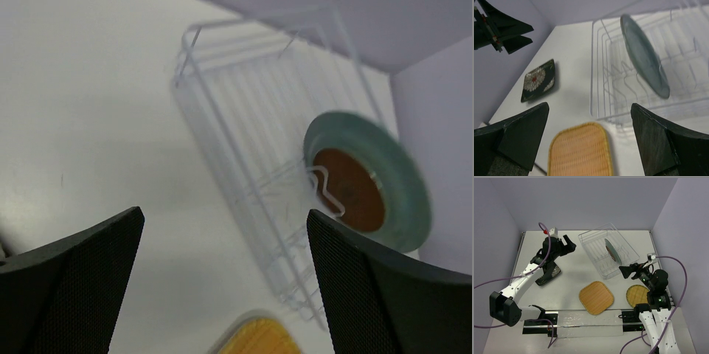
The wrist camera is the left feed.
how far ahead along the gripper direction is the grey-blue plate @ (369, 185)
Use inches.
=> 6 in
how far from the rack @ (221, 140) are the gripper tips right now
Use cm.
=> 30 cm
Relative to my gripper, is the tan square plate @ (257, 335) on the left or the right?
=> right
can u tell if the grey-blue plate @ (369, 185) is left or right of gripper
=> right
